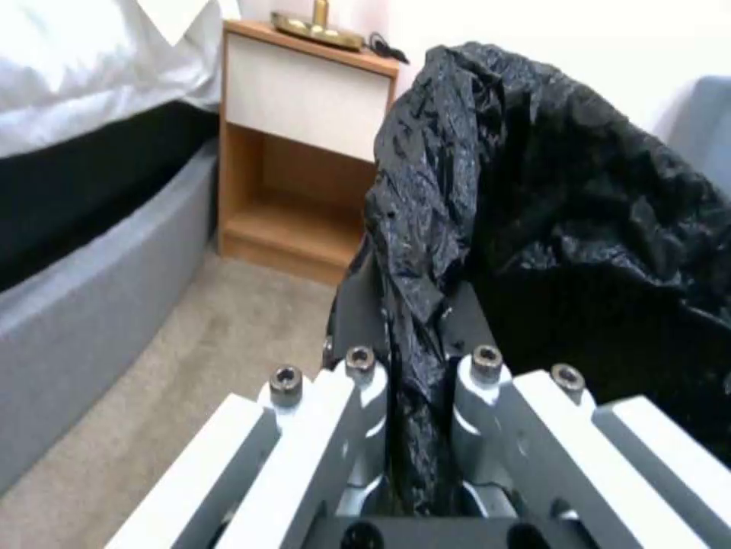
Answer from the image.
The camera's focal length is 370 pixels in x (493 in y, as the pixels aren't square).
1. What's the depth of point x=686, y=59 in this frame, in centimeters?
102.8
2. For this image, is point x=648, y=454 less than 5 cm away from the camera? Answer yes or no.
No.
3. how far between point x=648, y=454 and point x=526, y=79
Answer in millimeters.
121
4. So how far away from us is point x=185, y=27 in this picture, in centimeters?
57.1
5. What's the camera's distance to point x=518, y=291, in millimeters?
185
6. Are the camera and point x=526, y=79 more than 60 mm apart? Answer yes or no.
Yes.
